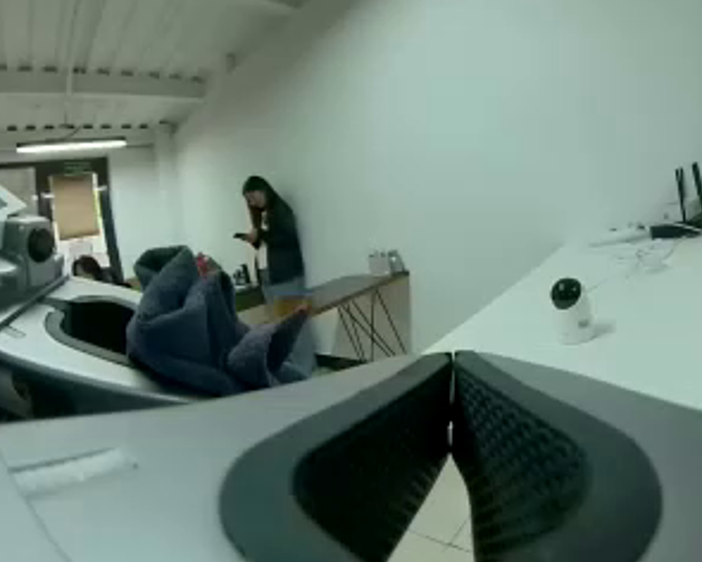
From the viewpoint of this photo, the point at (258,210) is 107.3 in away.
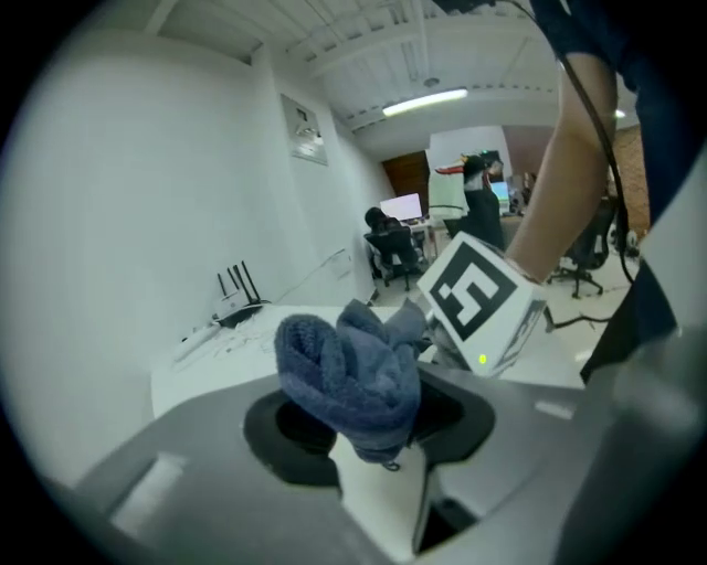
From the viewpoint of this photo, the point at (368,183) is 107.4 in away.
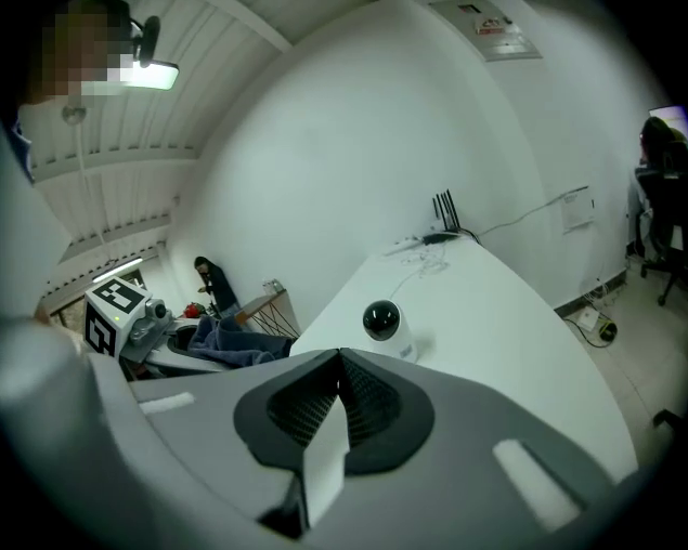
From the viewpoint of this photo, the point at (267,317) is 72.0 in away.
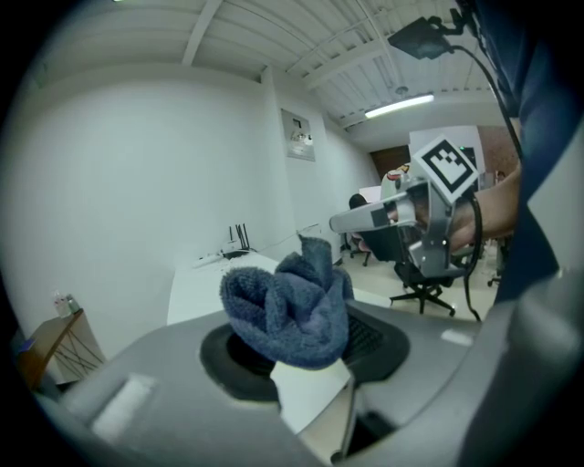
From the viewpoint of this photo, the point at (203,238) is 38.9 in away.
